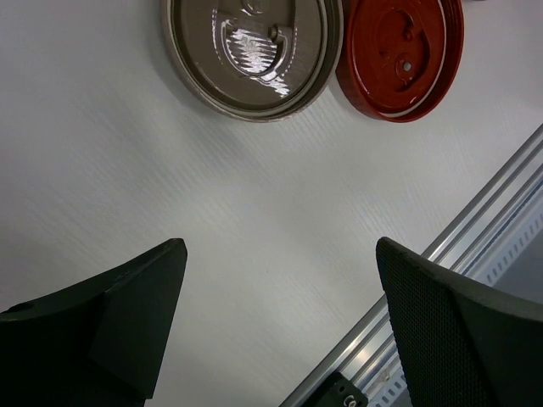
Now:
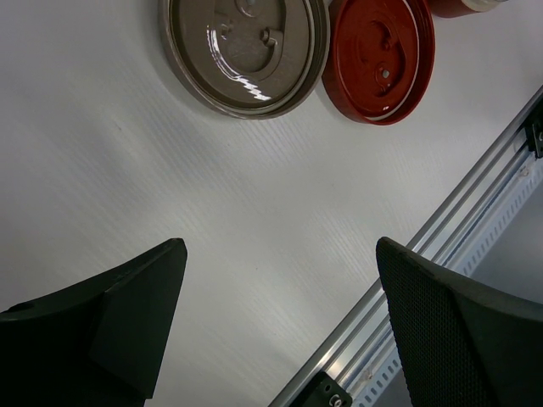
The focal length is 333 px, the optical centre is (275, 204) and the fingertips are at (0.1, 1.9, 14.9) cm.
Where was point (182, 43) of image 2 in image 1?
[185, 47]
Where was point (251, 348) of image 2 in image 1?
[263, 349]
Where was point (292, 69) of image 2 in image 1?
[302, 67]
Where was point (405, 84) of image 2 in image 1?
[430, 76]
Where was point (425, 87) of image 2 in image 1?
[452, 79]
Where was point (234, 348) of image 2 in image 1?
[246, 349]
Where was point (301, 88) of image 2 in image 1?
[313, 86]
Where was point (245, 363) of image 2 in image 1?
[257, 363]
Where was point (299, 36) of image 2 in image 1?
[309, 31]
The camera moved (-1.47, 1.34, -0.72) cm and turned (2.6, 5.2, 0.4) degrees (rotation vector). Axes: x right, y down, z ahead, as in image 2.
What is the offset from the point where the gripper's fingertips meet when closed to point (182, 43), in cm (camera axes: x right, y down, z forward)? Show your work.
Match in image 1: (185, 47)
Lens distortion: small
Without the rotation = (185, 47) rotated by (-2.6, -5.2, -0.4) degrees = (153, 62)
Shift in x = 153 - 182 = -29 px
Pixels from centre = 153 - 275 = -122 px
Depth = (focal length * move right - pixels from centre * move ahead) / shift = (333 * (-1.47) - (-122) * (-0.72)) / (-29) = (-489.51 - 87.84) / (-29) = -577.35 / (-29) = 19.9 cm
Right of the camera = (x - centre x) * depth / focal length = (182 - 275) * 19.9 / 333 = -5.6 cm
Down from the camera = (y - centre y) * depth / focal length = (43 - 204) * 19.9 / 333 = -9.6 cm
Offset = (right, down, depth) - fingertips = (-5.6, -9.6, 19.9) - (0.1, 1.9, 14.9) = (-5.7, -11.5, 5.0) cm
Between the fingers? no
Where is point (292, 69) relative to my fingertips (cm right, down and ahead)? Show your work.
Match in image 1: (302, 67)
Lens distortion: small
Without the rotation = (302, 67) rotated by (-2.6, -5.2, -0.4) degrees = (271, 85)
Shift in x = 271 - 292 = -21 px
Pixels from centre = 271 - 275 = -4 px
Depth = (focal length * move right - pixels from centre * move ahead) / shift = (333 * (-1.47) - (-4) * (-0.72)) / (-21) = (-489.51 - 2.88) / (-21) = -492.39 / (-21) = 23.4 cm
Right of the camera = (x - centre x) * depth / focal length = (292 - 275) * 23.4 / 333 = 1.2 cm
Down from the camera = (y - centre y) * depth / focal length = (69 - 204) * 23.4 / 333 = -9.5 cm
Offset = (right, down, depth) - fingertips = (1.2, -9.5, 23.4) - (0.1, 1.9, 14.9) = (1.1, -11.4, 8.5) cm
Between the fingers? no
